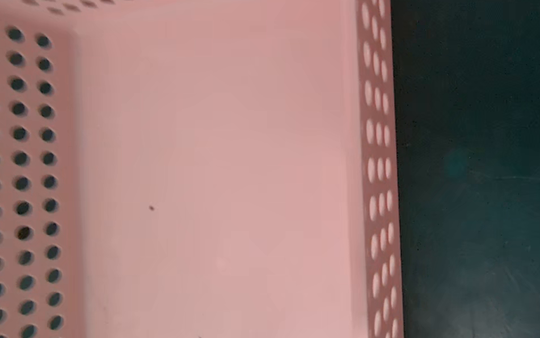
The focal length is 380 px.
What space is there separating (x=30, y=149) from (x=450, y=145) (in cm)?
25.6

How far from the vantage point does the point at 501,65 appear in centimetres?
16.4

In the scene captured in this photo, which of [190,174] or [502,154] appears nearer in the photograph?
[502,154]

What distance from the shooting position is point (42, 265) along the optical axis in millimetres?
291

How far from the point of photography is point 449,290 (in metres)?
0.179

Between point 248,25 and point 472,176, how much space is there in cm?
15.5

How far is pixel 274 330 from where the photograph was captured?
23.4 cm

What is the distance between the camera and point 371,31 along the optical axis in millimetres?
148

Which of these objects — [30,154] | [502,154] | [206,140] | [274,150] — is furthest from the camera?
[30,154]

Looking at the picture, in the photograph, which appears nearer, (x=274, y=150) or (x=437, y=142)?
(x=437, y=142)

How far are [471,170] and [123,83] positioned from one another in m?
0.236

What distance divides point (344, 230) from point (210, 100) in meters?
0.115

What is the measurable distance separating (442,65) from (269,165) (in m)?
0.112

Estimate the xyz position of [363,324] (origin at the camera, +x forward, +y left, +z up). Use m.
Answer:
(0.120, -0.031, -0.047)

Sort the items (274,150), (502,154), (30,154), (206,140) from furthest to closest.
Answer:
1. (30,154)
2. (206,140)
3. (274,150)
4. (502,154)

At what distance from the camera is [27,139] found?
283 millimetres

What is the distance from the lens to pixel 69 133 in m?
0.303

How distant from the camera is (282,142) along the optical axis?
229mm

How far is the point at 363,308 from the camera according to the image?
0.394ft

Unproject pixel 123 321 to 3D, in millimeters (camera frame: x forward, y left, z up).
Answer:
(299, 96, -99)

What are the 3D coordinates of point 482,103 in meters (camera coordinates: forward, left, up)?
(0.169, -0.104, 0.030)

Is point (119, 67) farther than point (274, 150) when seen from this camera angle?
Yes
